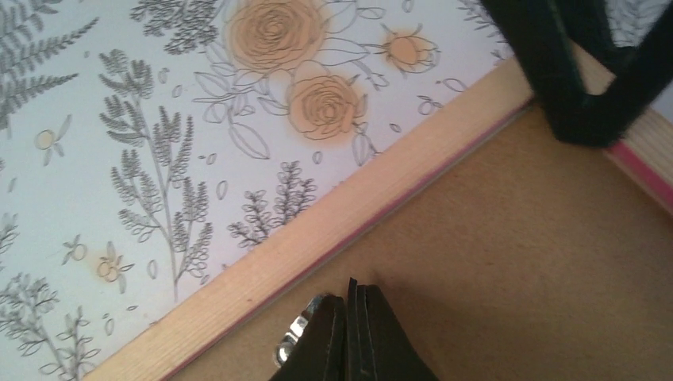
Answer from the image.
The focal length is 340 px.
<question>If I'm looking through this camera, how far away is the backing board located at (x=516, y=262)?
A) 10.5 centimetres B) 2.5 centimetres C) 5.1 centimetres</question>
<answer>A</answer>
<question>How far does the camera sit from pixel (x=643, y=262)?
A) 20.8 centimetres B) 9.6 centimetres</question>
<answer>B</answer>
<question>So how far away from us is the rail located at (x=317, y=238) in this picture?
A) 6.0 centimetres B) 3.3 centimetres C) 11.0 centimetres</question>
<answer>C</answer>
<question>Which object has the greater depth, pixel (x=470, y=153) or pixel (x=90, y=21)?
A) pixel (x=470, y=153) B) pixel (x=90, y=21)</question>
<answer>B</answer>
